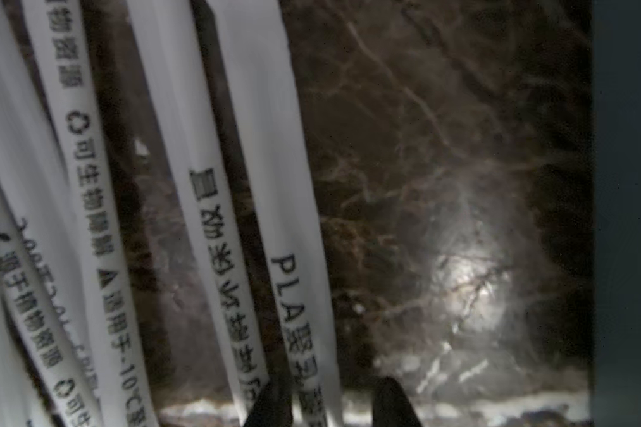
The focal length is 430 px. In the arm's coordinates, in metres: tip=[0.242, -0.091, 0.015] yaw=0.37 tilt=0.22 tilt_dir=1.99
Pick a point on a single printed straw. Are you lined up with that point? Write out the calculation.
Single printed straw: pixel (292, 286)
Going straight down, the gripper lands at: (324, 391)
Gap right in the picture ≈ -0.007 m
Gap up in the picture ≈ 0.024 m
Picture right, in the arm's axes = (cos(yaw), sin(yaw)) = (cos(0.37), sin(0.37)) = (0.932, 0.362)
Picture up, in the arm's axes = (-sin(yaw), cos(yaw)) = (-0.362, 0.932)
Move = gap right × picture right + gap up × picture up = -0.007 × (0.932, 0.362) + 0.024 × (-0.362, 0.932) = (-0.015, 0.020) m
Goal = tip + move = (0.242, -0.091) + (-0.015, 0.020) = (0.227, -0.071) m
Length of the move = √((-0.015)² + 0.020²) = 0.025 m
Lined up (within 0.02 m)? 0.025 ≥ 0.02, so no
